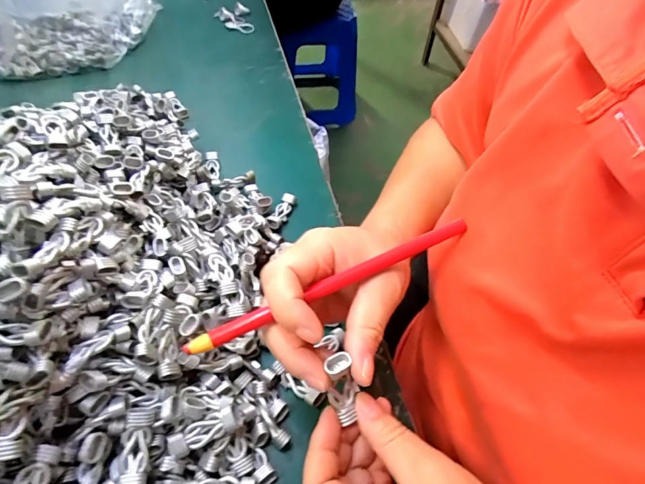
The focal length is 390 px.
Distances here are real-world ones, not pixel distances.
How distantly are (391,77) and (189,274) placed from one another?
1591 mm

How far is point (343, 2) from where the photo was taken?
3.956ft

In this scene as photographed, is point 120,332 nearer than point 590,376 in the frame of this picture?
No

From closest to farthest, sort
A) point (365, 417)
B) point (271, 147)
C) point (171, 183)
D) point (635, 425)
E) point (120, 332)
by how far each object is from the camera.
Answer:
1. point (635, 425)
2. point (365, 417)
3. point (120, 332)
4. point (171, 183)
5. point (271, 147)

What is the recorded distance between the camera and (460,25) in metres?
1.480

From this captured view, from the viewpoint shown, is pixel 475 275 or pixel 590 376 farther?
pixel 475 275

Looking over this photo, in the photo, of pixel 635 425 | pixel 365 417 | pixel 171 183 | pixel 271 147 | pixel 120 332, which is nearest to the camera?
pixel 635 425

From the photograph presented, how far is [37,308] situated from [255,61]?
442 millimetres

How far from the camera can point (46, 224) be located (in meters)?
0.231

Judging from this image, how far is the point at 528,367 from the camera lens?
19.4 centimetres

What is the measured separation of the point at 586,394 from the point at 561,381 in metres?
0.011

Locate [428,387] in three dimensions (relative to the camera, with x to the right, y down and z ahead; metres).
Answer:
(0.087, 0.120, 0.321)

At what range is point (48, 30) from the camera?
0.536 metres

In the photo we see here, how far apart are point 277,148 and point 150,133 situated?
0.490 ft

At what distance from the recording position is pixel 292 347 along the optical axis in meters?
0.201

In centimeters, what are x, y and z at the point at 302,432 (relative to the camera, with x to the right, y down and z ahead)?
(-1.4, 13.7, 28.0)

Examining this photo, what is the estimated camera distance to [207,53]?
21.94 inches

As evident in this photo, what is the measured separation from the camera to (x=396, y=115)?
162.7cm

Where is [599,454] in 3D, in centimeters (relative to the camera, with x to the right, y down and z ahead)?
(11.2, 8.6, 15.7)

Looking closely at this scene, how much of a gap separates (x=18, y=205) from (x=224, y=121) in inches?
11.62

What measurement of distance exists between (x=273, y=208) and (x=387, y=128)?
1344 mm

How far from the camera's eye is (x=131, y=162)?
328 millimetres

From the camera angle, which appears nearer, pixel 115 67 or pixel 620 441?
pixel 620 441
